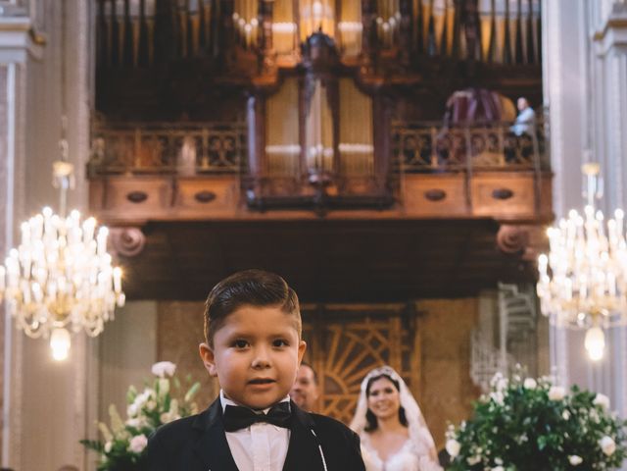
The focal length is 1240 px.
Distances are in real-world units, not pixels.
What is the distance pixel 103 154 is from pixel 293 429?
39.3ft

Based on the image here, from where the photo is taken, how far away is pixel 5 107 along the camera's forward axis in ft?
40.5

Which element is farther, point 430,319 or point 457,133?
point 430,319

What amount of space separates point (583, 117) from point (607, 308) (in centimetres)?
265

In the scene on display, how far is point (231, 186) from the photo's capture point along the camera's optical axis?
13.8 metres

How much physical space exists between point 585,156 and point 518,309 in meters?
3.63

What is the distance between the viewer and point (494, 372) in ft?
55.5

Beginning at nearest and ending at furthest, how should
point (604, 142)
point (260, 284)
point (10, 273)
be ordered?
point (260, 284), point (10, 273), point (604, 142)

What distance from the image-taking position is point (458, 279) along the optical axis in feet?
54.0

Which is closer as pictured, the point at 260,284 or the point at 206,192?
the point at 260,284

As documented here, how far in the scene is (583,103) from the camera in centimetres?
1371

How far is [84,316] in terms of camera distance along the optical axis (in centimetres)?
1184

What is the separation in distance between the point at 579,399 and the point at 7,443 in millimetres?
6809

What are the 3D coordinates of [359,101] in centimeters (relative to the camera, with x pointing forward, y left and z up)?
(1422, -52, 153)

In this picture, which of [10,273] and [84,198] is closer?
[10,273]

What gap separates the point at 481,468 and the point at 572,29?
27.6 feet

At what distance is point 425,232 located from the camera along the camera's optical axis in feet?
46.7

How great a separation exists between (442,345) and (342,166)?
430 cm

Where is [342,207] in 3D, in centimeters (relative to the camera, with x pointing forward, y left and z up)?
(1371, -32, 31)

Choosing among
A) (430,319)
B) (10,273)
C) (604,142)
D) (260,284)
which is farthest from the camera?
(430,319)

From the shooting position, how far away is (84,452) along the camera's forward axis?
1459 cm

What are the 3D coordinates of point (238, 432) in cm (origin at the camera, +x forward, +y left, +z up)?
(235, 14, -37)

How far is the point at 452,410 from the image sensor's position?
17.1 m
